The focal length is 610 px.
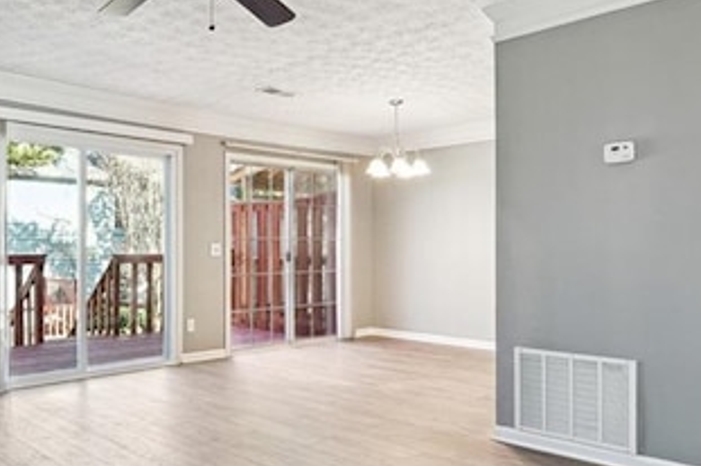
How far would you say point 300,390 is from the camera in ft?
16.6

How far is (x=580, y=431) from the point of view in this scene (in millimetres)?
3516

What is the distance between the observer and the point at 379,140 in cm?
842

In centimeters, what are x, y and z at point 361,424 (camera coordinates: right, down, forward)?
(6, 129, 410)

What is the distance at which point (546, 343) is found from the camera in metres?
3.67

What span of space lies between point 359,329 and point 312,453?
4.85 m

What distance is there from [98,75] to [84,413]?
273cm

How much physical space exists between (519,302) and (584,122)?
3.59ft

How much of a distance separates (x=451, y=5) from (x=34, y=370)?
451 cm

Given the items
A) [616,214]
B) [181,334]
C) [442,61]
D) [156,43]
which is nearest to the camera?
[616,214]

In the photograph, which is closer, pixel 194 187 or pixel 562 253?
pixel 562 253

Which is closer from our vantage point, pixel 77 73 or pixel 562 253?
pixel 562 253

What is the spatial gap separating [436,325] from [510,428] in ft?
13.5

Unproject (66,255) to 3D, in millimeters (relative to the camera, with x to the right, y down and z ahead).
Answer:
(-2579, 208, 5285)

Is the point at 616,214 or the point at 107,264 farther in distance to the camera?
the point at 107,264

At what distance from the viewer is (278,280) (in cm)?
763

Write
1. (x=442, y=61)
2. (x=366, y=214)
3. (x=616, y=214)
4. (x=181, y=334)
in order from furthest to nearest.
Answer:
(x=366, y=214), (x=181, y=334), (x=442, y=61), (x=616, y=214)

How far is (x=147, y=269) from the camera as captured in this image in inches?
237

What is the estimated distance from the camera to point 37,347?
5.51 m

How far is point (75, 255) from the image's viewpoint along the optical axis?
17.4 ft

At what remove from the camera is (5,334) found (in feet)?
15.6

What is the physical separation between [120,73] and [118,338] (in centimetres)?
274

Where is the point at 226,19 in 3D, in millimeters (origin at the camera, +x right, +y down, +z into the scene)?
(-796, -1342, 3833)
